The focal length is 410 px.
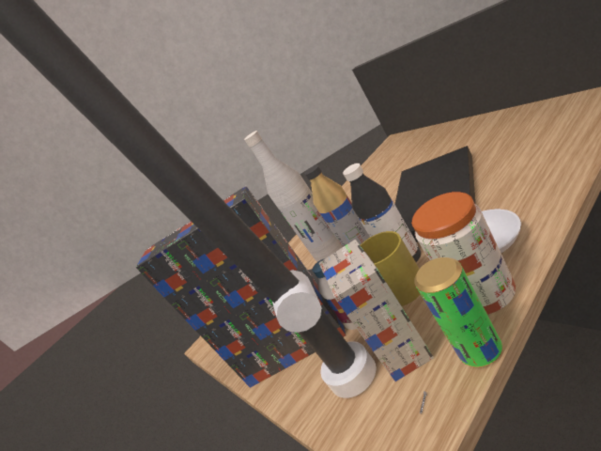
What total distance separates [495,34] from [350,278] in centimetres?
71.3

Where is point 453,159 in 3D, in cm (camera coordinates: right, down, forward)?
(32.0, -13.9, 86.0)

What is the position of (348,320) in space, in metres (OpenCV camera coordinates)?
(0.076, 0.150, 0.646)

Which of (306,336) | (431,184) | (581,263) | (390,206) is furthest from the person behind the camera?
(581,263)

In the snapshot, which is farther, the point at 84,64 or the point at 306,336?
the point at 306,336

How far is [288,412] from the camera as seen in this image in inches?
23.24

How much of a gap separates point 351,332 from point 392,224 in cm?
18.6

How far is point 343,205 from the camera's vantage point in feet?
2.517

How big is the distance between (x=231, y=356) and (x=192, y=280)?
0.492 ft

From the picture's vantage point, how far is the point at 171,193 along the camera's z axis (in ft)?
1.395

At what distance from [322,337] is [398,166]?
646mm

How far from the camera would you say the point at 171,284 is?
1.936 ft

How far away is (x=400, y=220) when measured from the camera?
26.71 inches

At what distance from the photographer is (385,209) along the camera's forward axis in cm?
65.7

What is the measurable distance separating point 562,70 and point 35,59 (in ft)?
3.036

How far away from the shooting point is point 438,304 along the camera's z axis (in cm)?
43.9

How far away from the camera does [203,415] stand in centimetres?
199.4

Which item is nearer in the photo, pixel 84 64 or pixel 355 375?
pixel 84 64

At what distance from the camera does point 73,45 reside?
14.85 inches

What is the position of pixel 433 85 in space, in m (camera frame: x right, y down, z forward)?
(0.342, -0.359, 1.058)

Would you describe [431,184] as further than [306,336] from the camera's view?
Yes

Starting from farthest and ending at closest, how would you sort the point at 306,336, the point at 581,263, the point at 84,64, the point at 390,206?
the point at 581,263
the point at 390,206
the point at 306,336
the point at 84,64

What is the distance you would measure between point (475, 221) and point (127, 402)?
261.1 cm
